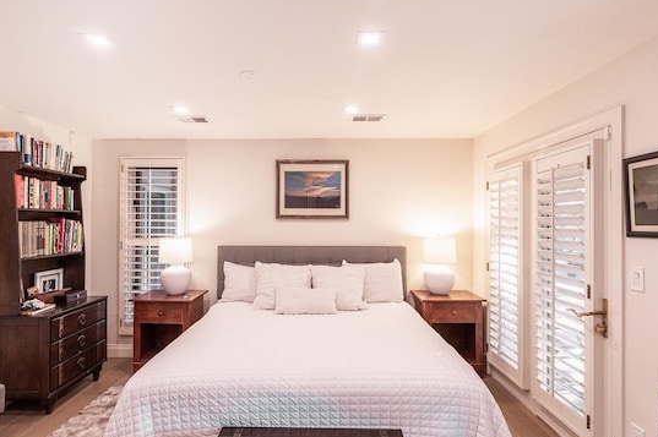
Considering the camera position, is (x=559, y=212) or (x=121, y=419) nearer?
(x=121, y=419)

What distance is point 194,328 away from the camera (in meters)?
3.00

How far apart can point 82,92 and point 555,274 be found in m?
3.75

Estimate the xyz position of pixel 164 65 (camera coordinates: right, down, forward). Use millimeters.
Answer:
(-1035, -963, 2407)

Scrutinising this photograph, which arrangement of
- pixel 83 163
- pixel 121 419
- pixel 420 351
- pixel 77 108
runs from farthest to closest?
pixel 83 163
pixel 77 108
pixel 420 351
pixel 121 419

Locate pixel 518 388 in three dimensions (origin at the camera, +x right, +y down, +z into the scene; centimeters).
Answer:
(167, 150, 345)

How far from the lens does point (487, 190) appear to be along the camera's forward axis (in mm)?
4099

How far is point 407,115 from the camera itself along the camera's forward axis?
3573 millimetres

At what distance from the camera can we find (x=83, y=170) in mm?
3983

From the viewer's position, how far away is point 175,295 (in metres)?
3.98

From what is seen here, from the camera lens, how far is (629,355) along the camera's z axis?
2.28m

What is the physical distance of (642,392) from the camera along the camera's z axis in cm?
218

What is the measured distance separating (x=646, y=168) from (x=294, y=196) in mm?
3093

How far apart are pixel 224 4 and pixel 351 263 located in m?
3.00

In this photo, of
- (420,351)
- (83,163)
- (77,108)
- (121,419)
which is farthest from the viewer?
(83,163)

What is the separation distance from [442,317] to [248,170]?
2.63 meters

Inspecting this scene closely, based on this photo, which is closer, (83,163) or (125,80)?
(125,80)

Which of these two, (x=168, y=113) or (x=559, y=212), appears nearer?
(x=559, y=212)

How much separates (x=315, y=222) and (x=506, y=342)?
2.26 metres

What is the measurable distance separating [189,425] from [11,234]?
2.27m

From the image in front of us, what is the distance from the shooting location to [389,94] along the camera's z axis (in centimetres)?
301

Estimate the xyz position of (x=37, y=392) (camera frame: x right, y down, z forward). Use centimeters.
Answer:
(-237, 141, 301)

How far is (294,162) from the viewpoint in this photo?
442cm
